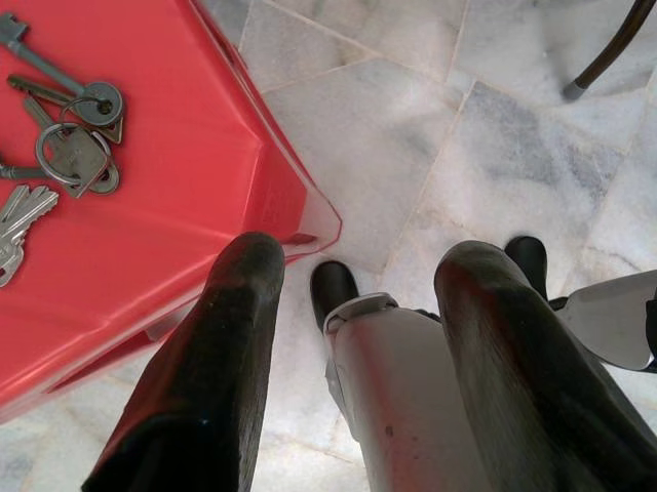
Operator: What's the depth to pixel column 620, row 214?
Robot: 0.652 m
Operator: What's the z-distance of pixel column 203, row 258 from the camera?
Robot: 0.192 m
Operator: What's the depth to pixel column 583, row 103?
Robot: 0.641 m
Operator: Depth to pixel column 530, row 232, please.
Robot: 0.647 m
